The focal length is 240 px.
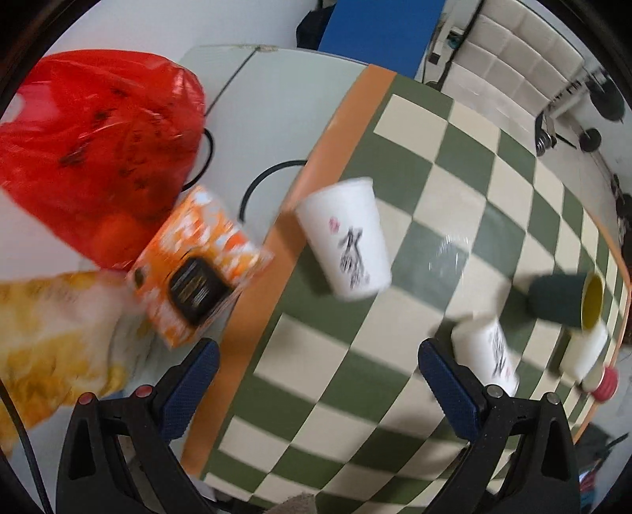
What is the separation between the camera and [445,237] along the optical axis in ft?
0.776

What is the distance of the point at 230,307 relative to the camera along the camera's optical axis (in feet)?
0.813

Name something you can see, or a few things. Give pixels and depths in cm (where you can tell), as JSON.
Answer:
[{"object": "red plastic bag", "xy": [98, 146]}, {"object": "black cable", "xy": [254, 184]}, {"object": "white printed paper cup", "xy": [345, 239], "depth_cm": 18.3}, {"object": "blue mat", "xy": [379, 35]}, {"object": "yellow snack bag", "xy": [51, 336]}, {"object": "orange packet", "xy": [197, 269], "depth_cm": 19.8}]

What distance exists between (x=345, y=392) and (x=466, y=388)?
19.4cm

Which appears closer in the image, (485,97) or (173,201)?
(173,201)

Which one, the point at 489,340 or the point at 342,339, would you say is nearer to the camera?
the point at 489,340

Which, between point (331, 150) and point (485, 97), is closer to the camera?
point (331, 150)

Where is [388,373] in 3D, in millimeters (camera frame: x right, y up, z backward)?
(77, -114, -237)

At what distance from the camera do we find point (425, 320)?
236 mm

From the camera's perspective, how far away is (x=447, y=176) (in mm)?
237

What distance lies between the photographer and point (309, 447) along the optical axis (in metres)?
0.240

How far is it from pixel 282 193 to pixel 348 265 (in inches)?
4.68

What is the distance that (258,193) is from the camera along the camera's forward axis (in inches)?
9.98

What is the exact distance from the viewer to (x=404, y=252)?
0.239 metres

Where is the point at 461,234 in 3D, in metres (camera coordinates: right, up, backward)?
(0.160, 0.037, -0.236)

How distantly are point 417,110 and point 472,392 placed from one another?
30.5 cm

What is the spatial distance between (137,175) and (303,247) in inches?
7.63

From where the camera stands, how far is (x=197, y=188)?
0.662ft
